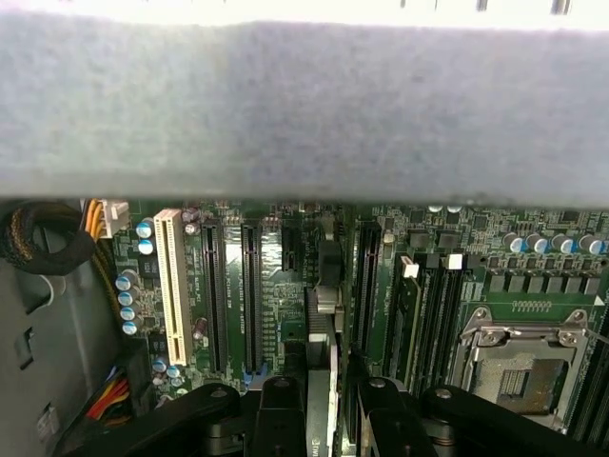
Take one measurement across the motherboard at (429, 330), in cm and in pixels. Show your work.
Actual size: about 26.6 cm
Edge pixels: (124, 323), (596, 335)
Size in pixels = sqrt((596 - 124)^2 + (335 - 323)^2) = 472 px
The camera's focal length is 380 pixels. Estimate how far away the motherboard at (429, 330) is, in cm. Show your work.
Distance = focal length * actual size / size in pixels = 380 * 26.6 / 472 = 21.4 cm
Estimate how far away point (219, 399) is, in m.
0.10
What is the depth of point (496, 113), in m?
0.03
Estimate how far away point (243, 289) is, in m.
0.20
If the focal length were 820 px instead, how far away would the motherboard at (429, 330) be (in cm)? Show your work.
Distance = focal length * actual size / size in pixels = 820 * 26.6 / 472 = 46.2 cm
